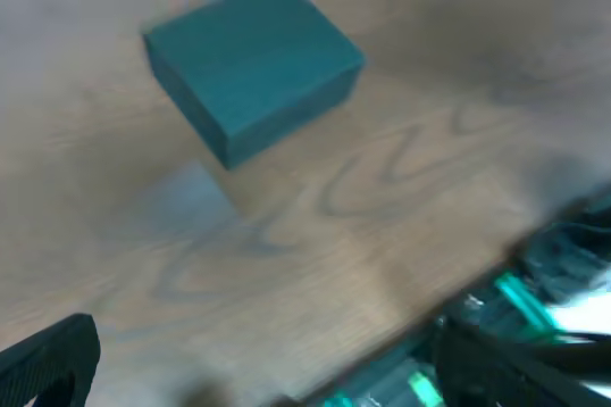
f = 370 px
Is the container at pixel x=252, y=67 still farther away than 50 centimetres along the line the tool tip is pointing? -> no
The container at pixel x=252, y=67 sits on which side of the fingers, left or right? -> Left, judging by the image.
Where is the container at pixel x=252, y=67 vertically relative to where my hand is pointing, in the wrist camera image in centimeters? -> Shift 2.6 centimetres up to line up.
